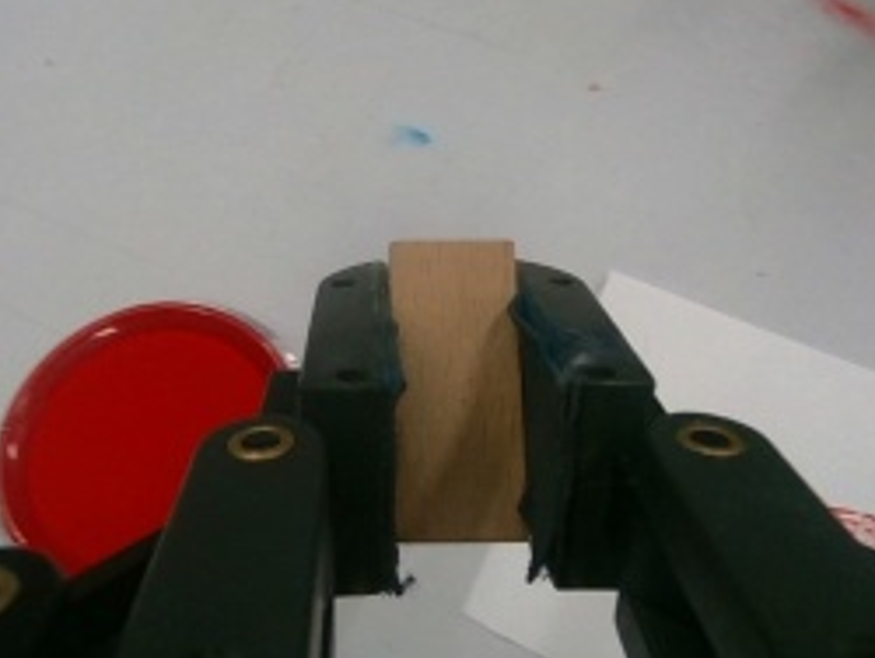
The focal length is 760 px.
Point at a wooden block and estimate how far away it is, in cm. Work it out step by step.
Pixel: (460, 421)
Edges: (453, 241), (461, 539)
Span in the image = sqrt((461 - 453)^2 + (539 - 241)^2) = 298 px
Physical span: about 3.9 cm
Depth = focal length * physical span / span in the image = 760 * 3.9 / 298 = 9.9 cm
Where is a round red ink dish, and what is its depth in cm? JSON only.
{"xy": [155, 376], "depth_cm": 19.3}
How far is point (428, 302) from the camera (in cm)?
10.1
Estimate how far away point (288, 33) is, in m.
0.26
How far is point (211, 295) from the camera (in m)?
0.22
